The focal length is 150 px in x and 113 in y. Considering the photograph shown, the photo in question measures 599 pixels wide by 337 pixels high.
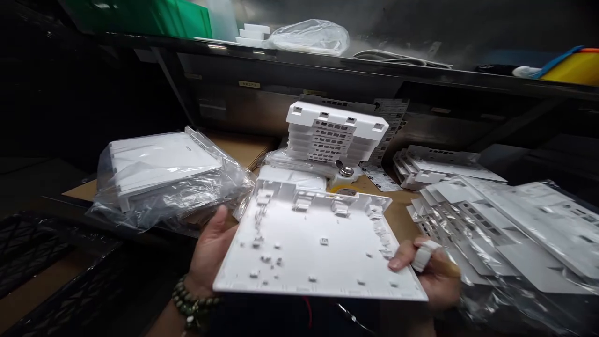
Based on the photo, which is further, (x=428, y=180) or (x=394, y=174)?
(x=394, y=174)

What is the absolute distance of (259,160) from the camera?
526mm

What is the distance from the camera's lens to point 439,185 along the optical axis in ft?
1.114

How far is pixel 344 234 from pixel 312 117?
1.019 ft

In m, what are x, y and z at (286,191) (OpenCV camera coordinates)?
(-0.017, 0.046, 0.232)

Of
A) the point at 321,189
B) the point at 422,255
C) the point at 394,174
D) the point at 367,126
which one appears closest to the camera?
the point at 422,255

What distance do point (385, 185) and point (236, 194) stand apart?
494mm

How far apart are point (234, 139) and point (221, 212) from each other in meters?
0.541

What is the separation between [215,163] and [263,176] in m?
0.216

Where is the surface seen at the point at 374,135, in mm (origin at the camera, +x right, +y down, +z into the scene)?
(178, -103, 336)

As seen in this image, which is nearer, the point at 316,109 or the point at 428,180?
the point at 316,109

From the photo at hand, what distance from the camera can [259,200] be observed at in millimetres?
225

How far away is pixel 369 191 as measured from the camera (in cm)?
48.6

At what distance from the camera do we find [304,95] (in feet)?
1.414

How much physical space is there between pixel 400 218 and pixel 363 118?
1.255 feet

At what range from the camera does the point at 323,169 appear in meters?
0.494

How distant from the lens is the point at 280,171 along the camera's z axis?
49.7 centimetres

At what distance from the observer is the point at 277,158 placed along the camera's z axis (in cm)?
51.0

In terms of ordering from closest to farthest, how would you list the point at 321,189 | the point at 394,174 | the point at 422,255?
the point at 422,255
the point at 321,189
the point at 394,174

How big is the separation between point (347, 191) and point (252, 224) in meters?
0.308

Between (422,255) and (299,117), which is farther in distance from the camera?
(299,117)

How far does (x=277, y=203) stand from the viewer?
235 millimetres

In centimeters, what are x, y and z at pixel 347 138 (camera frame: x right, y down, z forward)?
(12.6, -10.3, 36.8)
